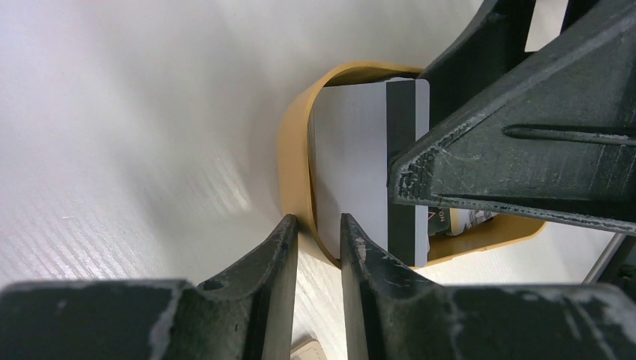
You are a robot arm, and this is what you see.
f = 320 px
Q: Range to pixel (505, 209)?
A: 9.3 cm.
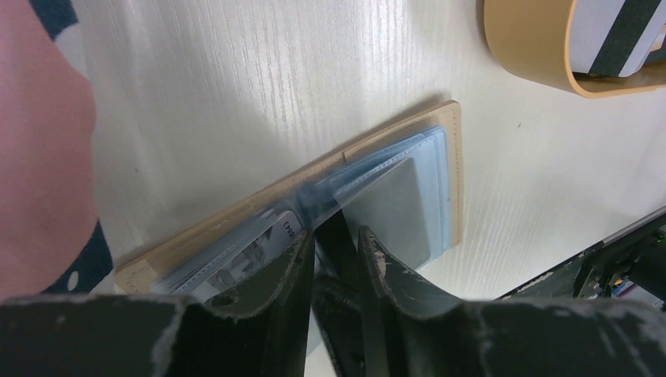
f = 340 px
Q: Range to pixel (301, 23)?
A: 11.3 cm.
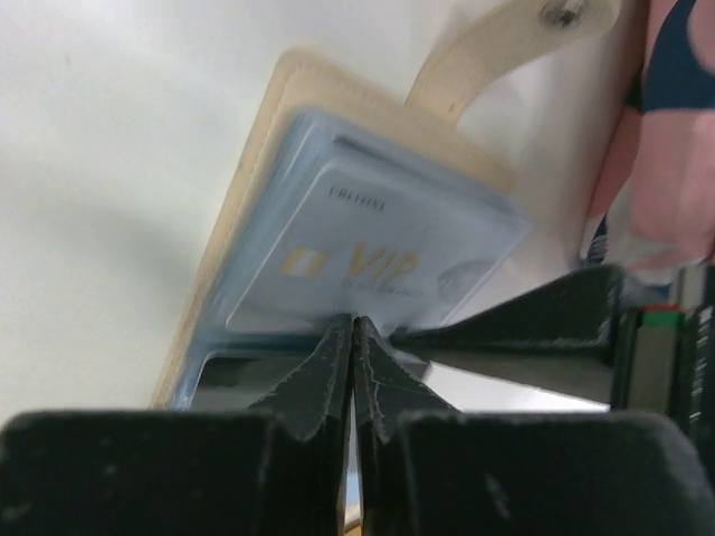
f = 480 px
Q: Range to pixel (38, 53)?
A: 8.5 cm.
